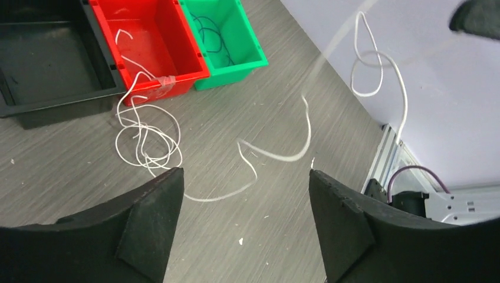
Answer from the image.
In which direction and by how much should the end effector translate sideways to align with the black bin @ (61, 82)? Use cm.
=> Left: 25.3 cm
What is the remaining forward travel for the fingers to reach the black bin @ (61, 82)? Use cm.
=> Around 20.0 cm
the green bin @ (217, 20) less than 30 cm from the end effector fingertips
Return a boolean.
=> False
